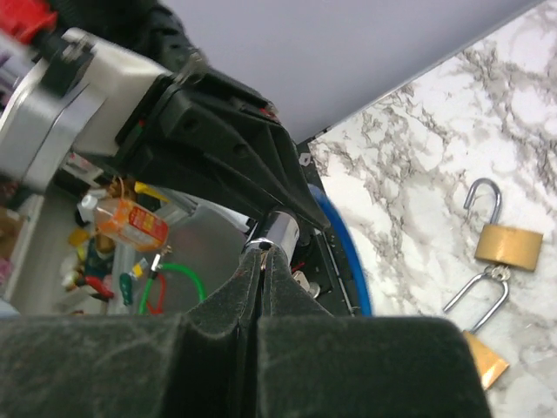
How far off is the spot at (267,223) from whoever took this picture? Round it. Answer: Somewhere near 19cm.
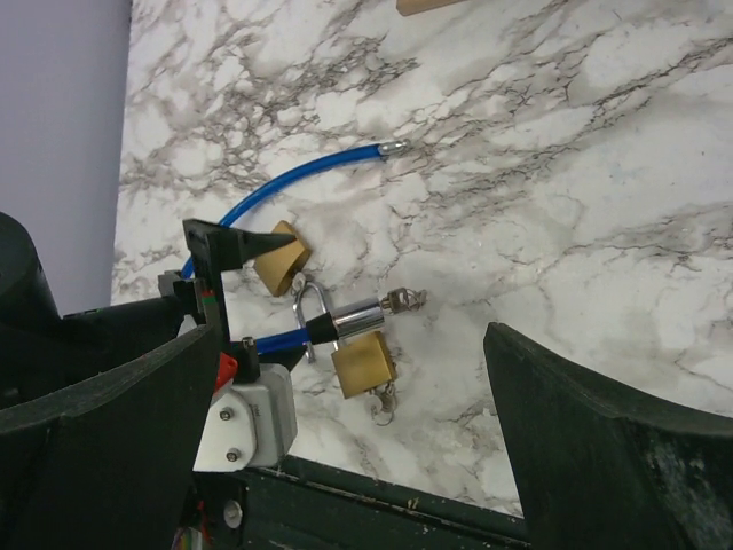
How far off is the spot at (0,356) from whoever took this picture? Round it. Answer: Somewhere near 18cm.
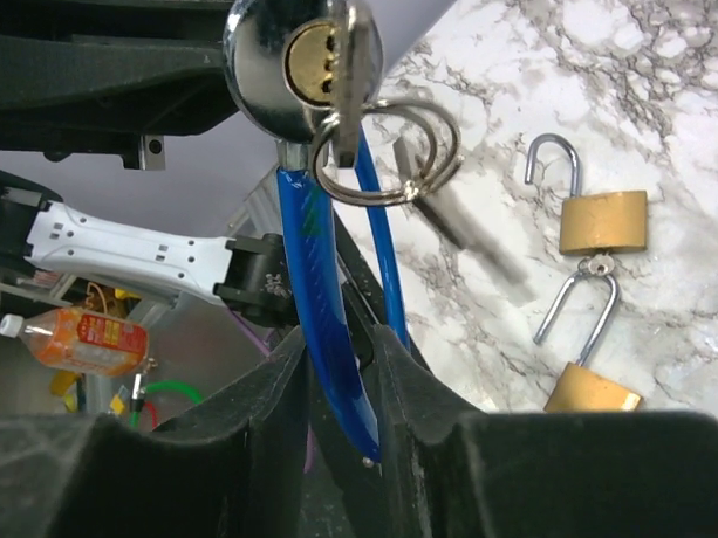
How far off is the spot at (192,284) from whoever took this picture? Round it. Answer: Somewhere near 44cm.
